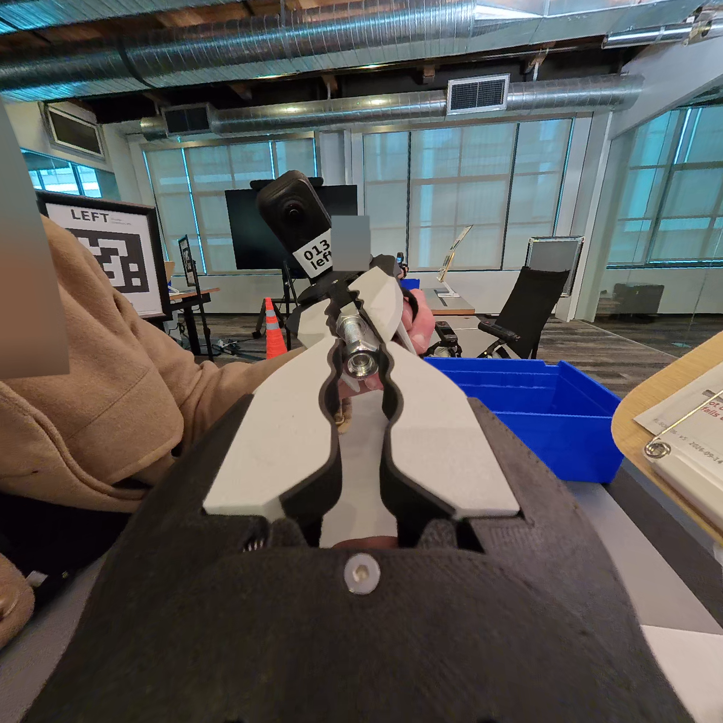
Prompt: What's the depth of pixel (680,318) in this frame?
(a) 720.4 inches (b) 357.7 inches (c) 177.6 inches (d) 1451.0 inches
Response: (c) 177.6 inches

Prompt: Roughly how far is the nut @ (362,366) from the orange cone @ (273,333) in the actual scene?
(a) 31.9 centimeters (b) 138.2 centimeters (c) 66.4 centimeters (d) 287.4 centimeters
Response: (d) 287.4 centimeters

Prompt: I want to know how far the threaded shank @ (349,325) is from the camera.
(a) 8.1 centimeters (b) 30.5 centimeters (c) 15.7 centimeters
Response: (c) 15.7 centimeters

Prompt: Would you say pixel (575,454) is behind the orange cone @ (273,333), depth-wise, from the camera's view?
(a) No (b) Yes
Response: (a) No

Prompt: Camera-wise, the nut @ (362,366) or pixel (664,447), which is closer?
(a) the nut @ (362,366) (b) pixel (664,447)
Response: (a) the nut @ (362,366)

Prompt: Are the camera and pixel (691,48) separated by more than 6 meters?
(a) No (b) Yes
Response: (a) No

